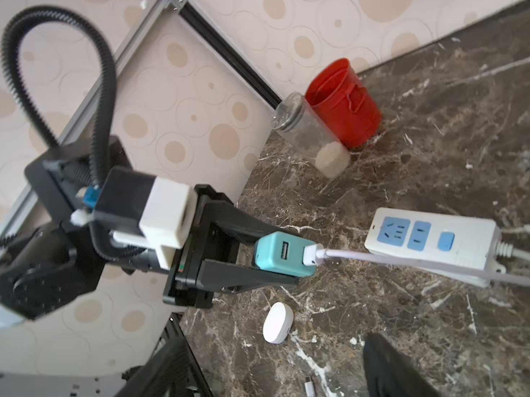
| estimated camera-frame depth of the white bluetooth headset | 38.4 cm |
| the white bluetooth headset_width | 4.4 cm |
